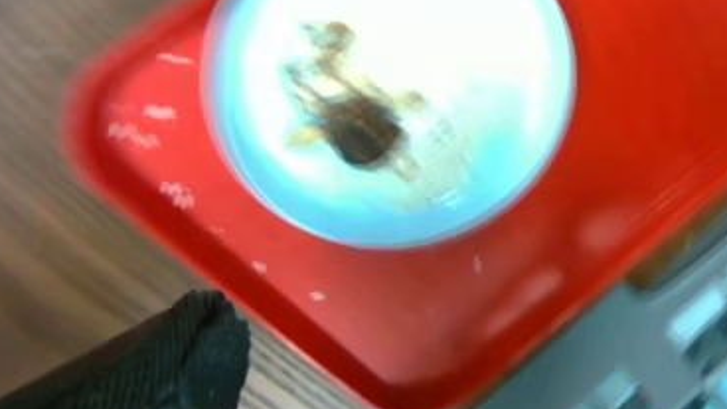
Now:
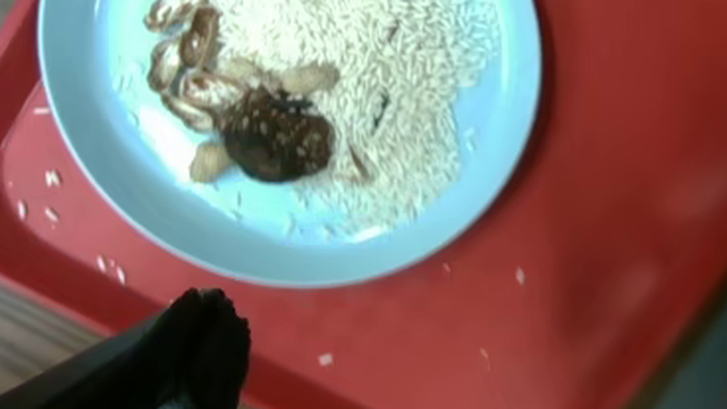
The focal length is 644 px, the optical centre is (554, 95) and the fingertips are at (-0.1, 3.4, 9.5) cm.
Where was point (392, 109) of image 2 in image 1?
[449, 136]
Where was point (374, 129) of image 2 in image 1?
[432, 146]
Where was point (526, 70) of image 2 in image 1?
[552, 122]
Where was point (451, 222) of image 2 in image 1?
[458, 222]
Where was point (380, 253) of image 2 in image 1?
[400, 231]
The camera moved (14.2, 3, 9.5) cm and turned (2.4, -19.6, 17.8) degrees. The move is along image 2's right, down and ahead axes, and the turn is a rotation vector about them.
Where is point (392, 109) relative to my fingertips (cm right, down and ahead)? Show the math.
Match in image 1: (449, 136)
Lens distortion: small
With the camera's turn undone = (449, 136) rotated by (-2.4, 19.6, -17.8) degrees = (690, 159)
Shift in x = 690 - 392 = 298 px
Pixels from centre = 690 - 554 = 136 px
Depth = (focal length * move right - pixels from centre * move ahead) / shift = (644 * 14.2 - 136 * 9.5) / 298 = (9144.8 - 1292) / 298 = 7852.8 / 298 = 26.4 cm
Right of the camera = (x - centre x) * depth / focal length = (392 - 554) * 26.4 / 644 = -6.6 cm
Down from the camera = (y - centre y) * depth / focal length = (109 - 95) * 26.4 / 644 = 0.6 cm
Offset = (right, down, depth) - fingertips = (-6.6, 0.6, 26.4) - (-0.1, 3.4, 9.5) = (-6.5, -2.8, 16.9) cm
Between the fingers? no
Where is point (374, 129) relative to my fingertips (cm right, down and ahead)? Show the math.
Match in image 1: (432, 146)
Lens distortion: small
With the camera's turn undone = (432, 146) rotated by (-2.4, 19.6, -17.8) degrees = (677, 174)
Shift in x = 677 - 374 = 303 px
Pixels from centre = 677 - 554 = 123 px
Depth = (focal length * move right - pixels from centre * move ahead) / shift = (644 * 14.2 - 123 * 9.5) / 303 = (9144.8 - 1168.5) / 303 = 7976.3 / 303 = 26.3 cm
Right of the camera = (x - centre x) * depth / focal length = (374 - 554) * 26.3 / 644 = -7.4 cm
Down from the camera = (y - centre y) * depth / focal length = (129 - 95) * 26.3 / 644 = 1.4 cm
Offset = (right, down, depth) - fingertips = (-7.4, 1.4, 26.3) - (-0.1, 3.4, 9.5) = (-7.3, -2.0, 16.8) cm
Between the fingers? no
